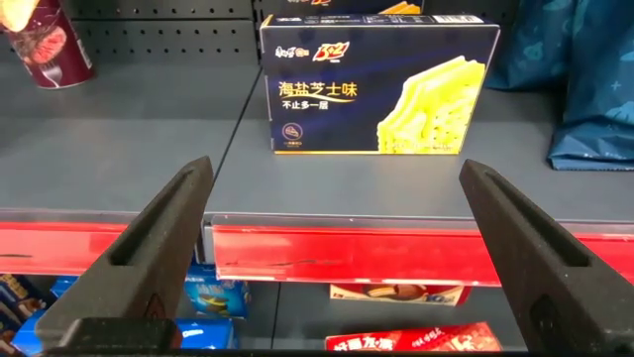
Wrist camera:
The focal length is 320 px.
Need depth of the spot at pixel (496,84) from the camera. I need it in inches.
15.6 in
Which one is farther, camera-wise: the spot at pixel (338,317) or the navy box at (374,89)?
The spot at pixel (338,317)
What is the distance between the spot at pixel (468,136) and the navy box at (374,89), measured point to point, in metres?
0.122 m
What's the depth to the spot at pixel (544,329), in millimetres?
78 mm
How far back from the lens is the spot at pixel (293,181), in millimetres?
268 mm
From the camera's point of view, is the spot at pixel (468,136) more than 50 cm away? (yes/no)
No
